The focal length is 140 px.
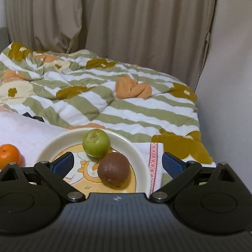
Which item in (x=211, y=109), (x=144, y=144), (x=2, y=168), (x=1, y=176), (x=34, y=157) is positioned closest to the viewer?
(x=1, y=176)

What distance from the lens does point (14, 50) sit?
805 millimetres

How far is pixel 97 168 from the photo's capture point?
25.4cm

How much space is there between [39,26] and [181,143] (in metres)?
1.528

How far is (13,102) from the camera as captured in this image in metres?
0.607

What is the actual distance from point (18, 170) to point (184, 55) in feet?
4.456

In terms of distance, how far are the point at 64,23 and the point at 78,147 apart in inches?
48.66

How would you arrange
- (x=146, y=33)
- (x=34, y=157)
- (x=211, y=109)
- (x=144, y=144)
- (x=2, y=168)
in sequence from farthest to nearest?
(x=146, y=33) → (x=211, y=109) → (x=144, y=144) → (x=34, y=157) → (x=2, y=168)

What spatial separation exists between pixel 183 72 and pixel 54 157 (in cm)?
130.9

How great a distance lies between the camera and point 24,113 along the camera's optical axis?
506 mm

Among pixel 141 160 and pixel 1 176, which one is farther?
pixel 141 160

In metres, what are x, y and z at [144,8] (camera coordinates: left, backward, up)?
(-0.165, -0.875, 0.939)

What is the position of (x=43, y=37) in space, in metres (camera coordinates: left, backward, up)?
(0.800, -1.046, 0.869)

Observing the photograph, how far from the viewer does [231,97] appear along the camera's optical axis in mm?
613

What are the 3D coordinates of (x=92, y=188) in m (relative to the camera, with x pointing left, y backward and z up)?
(0.055, -0.225, -0.108)

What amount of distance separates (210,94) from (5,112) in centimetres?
110.6

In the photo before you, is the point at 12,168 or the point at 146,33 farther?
the point at 146,33

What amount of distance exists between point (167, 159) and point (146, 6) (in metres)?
1.231

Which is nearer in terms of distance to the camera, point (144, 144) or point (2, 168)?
point (2, 168)

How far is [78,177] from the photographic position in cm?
23.6

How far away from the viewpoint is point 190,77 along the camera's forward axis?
1.152m

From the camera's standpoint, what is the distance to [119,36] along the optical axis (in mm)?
1109

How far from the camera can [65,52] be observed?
1.222m
